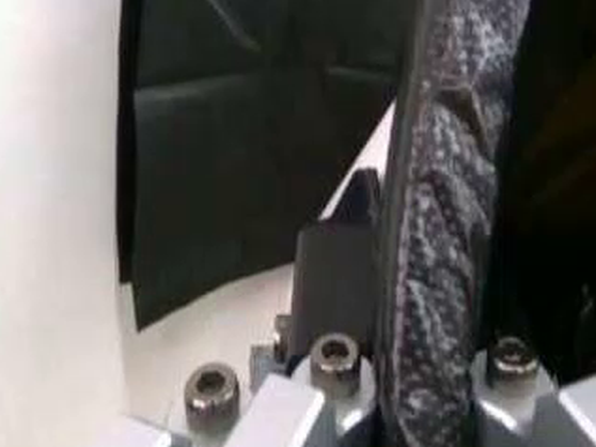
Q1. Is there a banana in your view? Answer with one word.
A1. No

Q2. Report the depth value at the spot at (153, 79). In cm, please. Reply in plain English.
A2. Depth: 33.0 cm.

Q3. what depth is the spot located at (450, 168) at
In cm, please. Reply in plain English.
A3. I'd estimate 8.8 cm.

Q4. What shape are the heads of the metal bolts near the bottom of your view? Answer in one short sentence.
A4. The bolt heads are round and cylindrical with a recess in the top.

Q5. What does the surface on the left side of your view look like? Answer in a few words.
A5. Plain, pale off-white surface

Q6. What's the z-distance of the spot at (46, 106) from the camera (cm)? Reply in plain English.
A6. Its depth is about 35.5 cm.

